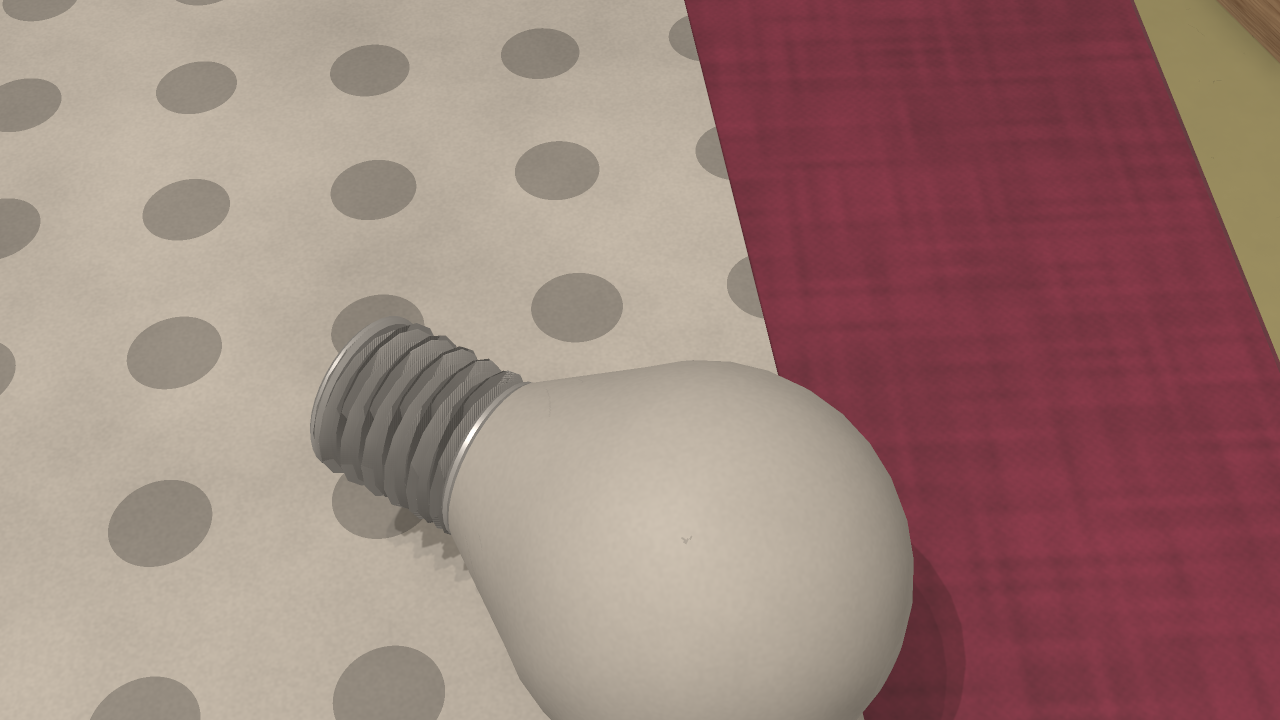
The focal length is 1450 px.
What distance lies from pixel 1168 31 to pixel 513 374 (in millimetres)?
1697

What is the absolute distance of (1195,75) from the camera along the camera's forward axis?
1.679 meters

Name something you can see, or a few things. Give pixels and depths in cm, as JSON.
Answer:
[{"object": "bulb", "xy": [640, 525], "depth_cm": 17.3}]

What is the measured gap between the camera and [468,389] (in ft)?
0.680

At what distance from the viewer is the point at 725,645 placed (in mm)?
171

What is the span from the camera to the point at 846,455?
18.4cm

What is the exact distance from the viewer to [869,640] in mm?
179

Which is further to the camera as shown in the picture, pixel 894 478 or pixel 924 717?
pixel 894 478

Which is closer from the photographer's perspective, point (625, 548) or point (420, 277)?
point (625, 548)

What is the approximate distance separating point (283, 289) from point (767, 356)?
3.58 inches

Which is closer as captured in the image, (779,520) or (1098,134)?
(779,520)

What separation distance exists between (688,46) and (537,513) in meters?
0.158

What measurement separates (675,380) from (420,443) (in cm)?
3.9

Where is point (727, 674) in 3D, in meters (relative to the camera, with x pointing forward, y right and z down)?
(0.172, 0.010, 0.037)

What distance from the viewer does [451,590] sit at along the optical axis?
23.0 centimetres

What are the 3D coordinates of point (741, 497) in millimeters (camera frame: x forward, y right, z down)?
(173, 12, 16)

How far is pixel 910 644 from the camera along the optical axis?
0.225 metres

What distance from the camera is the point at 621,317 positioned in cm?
26.5
